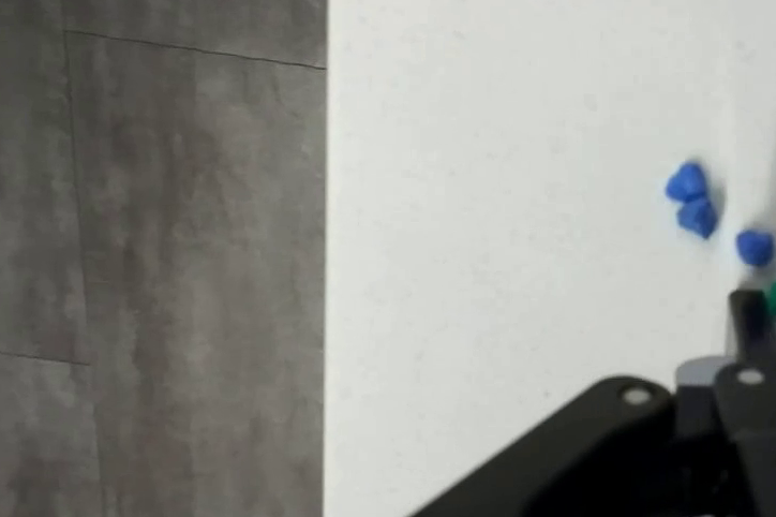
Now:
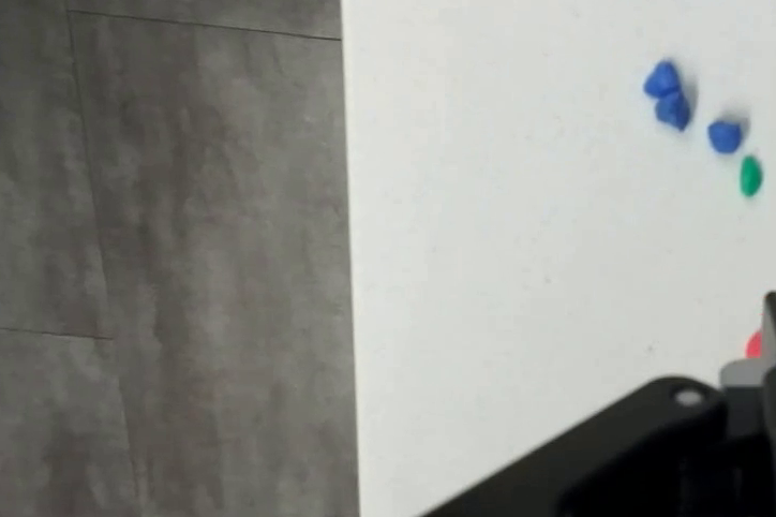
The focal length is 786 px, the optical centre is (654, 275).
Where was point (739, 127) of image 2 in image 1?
[771, 237]
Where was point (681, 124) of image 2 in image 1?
[706, 232]
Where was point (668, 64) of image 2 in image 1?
[694, 167]
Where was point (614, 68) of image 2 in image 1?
[632, 166]
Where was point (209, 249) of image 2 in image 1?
[195, 276]
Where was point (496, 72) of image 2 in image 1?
[499, 165]
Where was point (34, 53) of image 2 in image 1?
[28, 71]
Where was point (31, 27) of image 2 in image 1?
[27, 45]
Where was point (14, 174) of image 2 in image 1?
out of view
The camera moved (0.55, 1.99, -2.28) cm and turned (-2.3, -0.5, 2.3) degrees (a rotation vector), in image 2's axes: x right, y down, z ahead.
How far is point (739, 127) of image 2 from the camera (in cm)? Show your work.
Same point in image 1: (771, 237)
Lens distortion: small
Corrected for the turn = (771, 237) rotated by (2.3, 0.5, -2.3) degrees = (776, 200)
Disparity in y = 200 − 127 = 73 px
Pixels from centre = 200 − 275 = -75 px
Depth = (focal length × move down − pixels from centre × move ahead) ÷ disparity = (786 × 1.99 − (-75) × (-2.28)) ÷ 73 = (1564.14 − 171) ÷ 73 = 1393.14 ÷ 73 = 19.1 cm
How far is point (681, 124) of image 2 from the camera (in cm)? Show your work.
Same point in image 1: (706, 232)
Lens distortion: small
Corrected for the turn = (706, 232) rotated by (2.3, 0.5, -2.3) degrees = (711, 198)
Disparity in y = 198 − 124 = 74 px
Pixels from centre = 198 − 275 = -77 px
Depth = (focal length × move down − pixels from centre × move ahead) ÷ disparity = (786 × 1.99 − (-77) × (-2.28)) ÷ 74 = (1564.14 − 175.56) ÷ 74 = 1388.58 ÷ 74 = 18.8 cm
